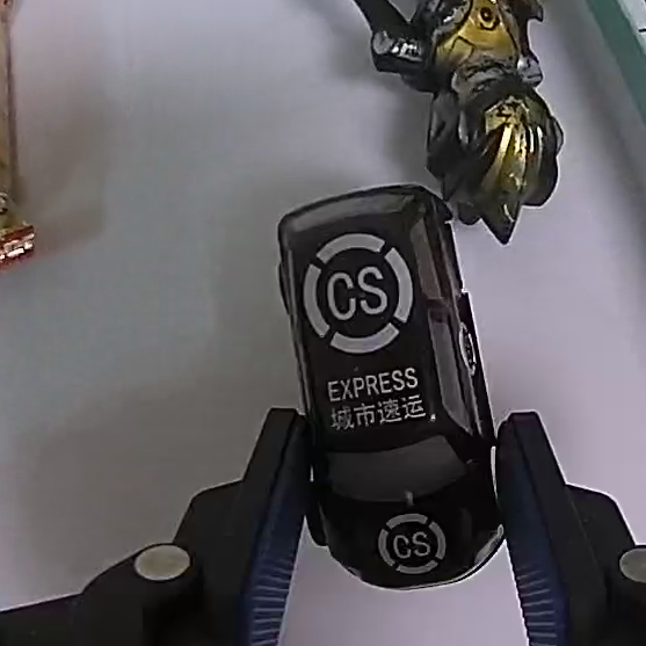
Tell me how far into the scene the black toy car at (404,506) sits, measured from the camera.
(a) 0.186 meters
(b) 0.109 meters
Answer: (b) 0.109 meters
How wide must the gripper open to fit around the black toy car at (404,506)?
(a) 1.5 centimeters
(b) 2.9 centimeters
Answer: (b) 2.9 centimeters
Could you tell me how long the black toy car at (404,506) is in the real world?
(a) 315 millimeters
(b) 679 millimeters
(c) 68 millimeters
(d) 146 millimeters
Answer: (c) 68 millimeters
